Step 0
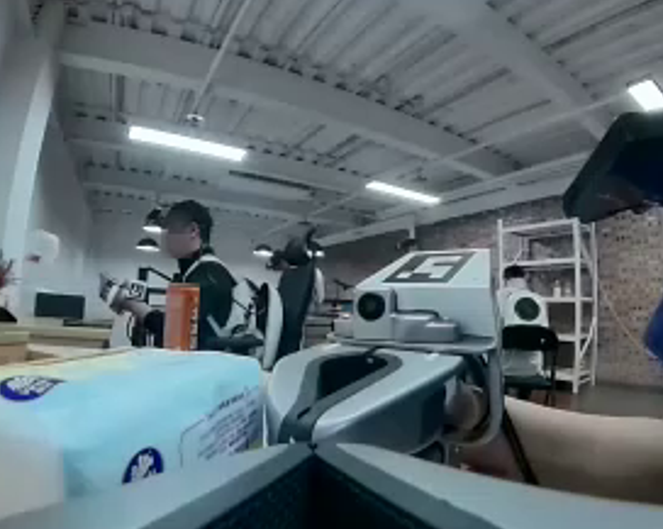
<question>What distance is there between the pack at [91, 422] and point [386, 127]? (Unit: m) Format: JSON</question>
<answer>{"value_m": 3.50}</answer>
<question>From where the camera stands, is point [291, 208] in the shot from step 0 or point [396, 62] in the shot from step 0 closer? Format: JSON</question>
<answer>{"value": "point [396, 62] in the shot from step 0"}</answer>
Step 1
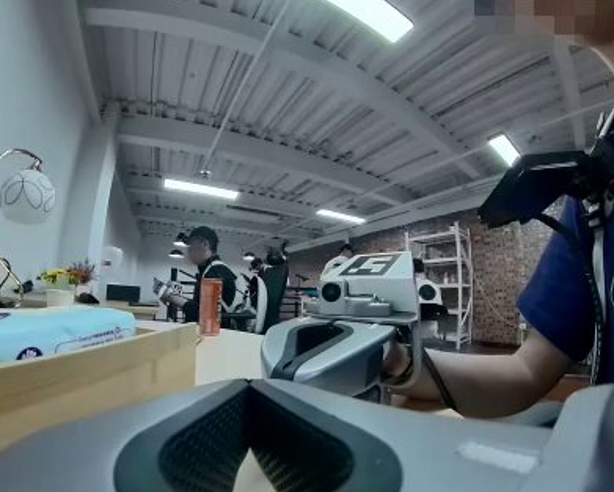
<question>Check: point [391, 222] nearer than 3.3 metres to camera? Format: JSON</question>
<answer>{"value": false}</answer>
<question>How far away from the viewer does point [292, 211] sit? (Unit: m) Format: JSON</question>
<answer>{"value_m": 4.49}</answer>
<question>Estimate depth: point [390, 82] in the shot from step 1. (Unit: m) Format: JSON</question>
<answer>{"value_m": 2.11}</answer>
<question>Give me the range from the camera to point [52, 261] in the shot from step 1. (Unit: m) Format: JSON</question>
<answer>{"value_m": 1.29}</answer>
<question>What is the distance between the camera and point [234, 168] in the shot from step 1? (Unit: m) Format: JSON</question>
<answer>{"value_m": 3.43}</answer>
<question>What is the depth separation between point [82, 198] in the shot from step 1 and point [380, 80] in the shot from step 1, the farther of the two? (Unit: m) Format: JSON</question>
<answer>{"value_m": 0.52}</answer>
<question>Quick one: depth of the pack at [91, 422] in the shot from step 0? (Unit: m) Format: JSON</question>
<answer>{"value_m": 0.08}</answer>
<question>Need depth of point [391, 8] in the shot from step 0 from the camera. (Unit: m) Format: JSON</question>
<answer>{"value_m": 2.12}</answer>
